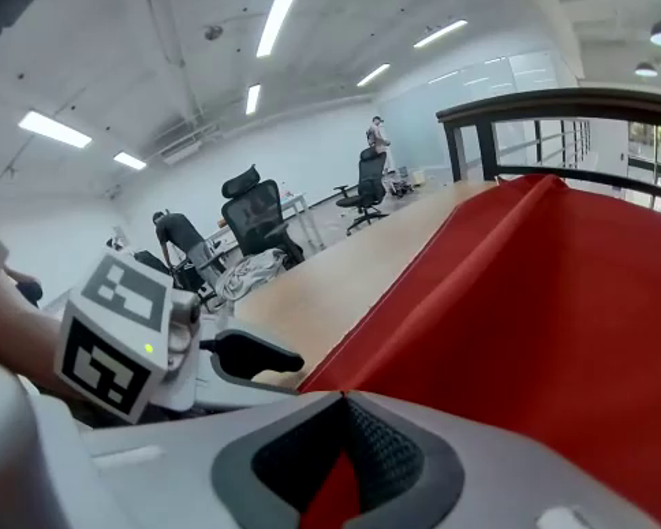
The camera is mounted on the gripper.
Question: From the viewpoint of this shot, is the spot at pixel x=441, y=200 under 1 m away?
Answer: Yes.

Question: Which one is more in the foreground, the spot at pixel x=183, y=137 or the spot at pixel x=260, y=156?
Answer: The spot at pixel x=183, y=137.

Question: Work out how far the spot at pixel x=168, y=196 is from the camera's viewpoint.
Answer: 4.61 m.

